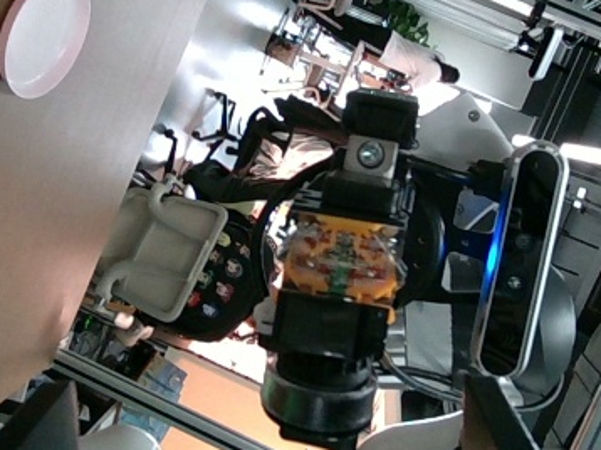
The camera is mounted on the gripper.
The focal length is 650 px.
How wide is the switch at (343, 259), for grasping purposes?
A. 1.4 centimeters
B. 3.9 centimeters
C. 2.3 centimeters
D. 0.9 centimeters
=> B. 3.9 centimeters
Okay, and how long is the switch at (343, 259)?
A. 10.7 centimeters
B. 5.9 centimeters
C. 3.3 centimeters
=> B. 5.9 centimeters
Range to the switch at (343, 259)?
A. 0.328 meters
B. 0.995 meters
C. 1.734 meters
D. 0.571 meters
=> A. 0.328 meters
